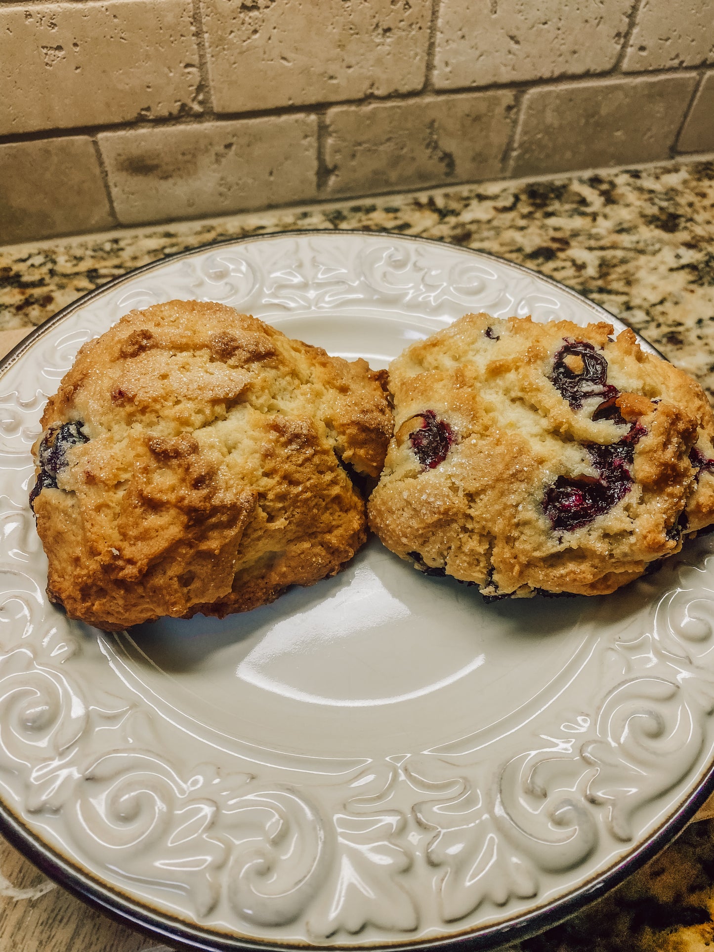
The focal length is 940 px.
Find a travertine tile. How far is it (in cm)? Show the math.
Position in the image: (211, 167)
Edge pixels: (110, 178), (316, 155)
Apparent size = √((316 − 110)² + (178 − 155)²) = 207 px
True size ≈ 14.9 cm
Distance from the camera = focal length × true size / apparent size = 940 × 14.9 / 207 = 67.7 cm
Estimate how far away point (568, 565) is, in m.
0.451
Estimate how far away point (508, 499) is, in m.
0.451
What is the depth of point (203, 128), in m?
0.652
